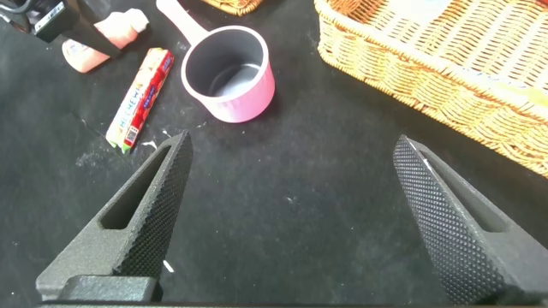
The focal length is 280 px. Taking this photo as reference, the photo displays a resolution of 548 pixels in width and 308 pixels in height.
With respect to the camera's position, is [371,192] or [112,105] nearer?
[371,192]

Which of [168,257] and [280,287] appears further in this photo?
[168,257]

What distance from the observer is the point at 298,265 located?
9.56 inches

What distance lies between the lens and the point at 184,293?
10.11 inches

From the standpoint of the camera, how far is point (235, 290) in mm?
248

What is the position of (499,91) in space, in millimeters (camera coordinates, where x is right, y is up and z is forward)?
(155, 45, 188)

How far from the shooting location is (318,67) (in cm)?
30.5

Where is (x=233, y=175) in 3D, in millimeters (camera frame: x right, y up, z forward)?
(-39, -19, 285)

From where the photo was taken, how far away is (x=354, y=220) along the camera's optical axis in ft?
0.803

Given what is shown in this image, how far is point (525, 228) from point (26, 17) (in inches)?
19.69

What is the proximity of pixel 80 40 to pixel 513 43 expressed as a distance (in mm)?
456

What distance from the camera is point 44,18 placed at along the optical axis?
0.284m

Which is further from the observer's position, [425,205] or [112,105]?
[112,105]

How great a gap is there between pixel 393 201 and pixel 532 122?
0.110 meters

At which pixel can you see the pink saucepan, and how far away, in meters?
(229, 73), 0.325 meters

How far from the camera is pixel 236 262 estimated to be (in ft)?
0.838

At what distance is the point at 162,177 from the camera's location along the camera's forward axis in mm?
99

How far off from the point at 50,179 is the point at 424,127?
419 millimetres
